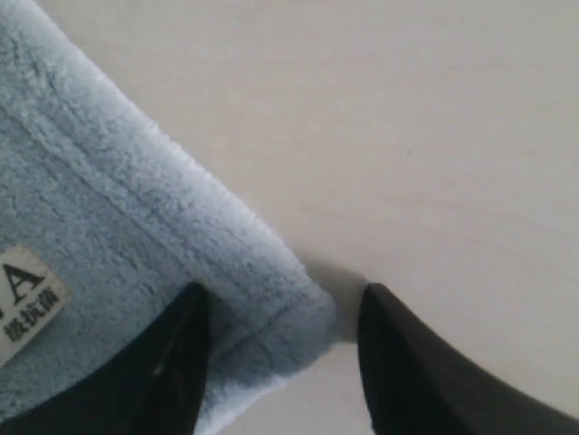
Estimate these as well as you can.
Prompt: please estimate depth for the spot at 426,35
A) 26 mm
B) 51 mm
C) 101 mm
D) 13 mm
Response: C)

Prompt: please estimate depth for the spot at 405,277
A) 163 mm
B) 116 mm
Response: B)

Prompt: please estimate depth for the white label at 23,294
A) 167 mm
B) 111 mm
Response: B)

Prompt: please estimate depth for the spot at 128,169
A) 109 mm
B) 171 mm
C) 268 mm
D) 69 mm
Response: A)

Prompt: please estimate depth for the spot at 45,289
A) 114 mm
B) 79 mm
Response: A)

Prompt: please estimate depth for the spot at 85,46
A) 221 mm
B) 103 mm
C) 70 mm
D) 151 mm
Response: B)

